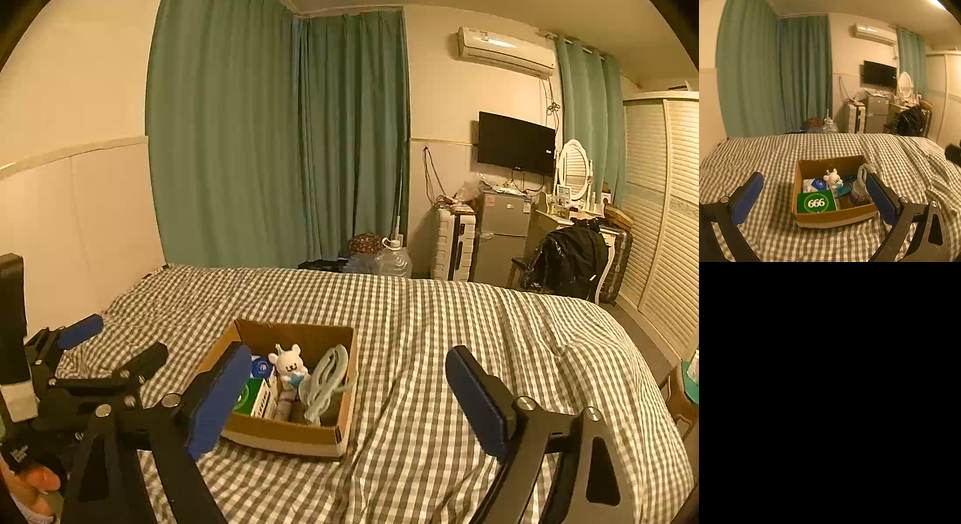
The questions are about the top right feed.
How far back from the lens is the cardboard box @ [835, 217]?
about 222 millimeters
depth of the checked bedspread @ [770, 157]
about 509 millimeters
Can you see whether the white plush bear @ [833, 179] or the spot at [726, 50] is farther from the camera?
the spot at [726, 50]
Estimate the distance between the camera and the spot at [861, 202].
about 298 millimeters
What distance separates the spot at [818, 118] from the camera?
about 2455 millimeters
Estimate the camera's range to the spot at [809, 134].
about 705 millimeters
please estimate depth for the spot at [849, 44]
about 1909 millimeters
